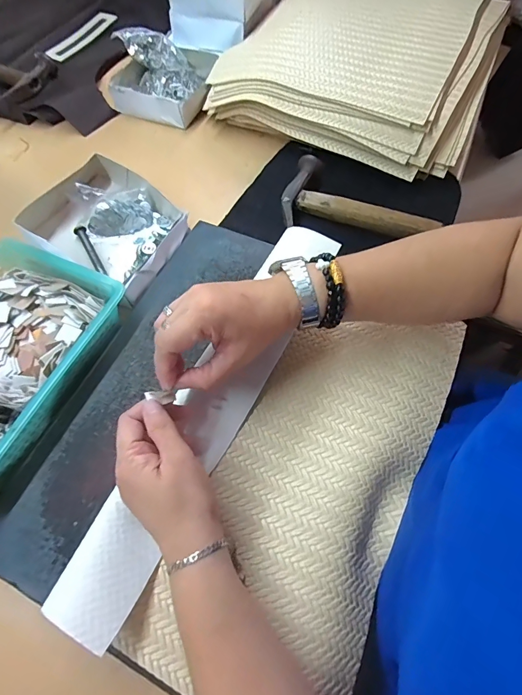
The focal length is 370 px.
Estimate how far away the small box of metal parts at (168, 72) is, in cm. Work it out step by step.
Endpoints: (112, 33), (216, 60)
Actual size: about 16.9 cm
Size in the image = sqrt((216 - 112)^2 + (60 - 33)^2) = 107 px
Depth = focal length * actual size / size in the image = 370 * 16.9 / 107 = 58.4 cm
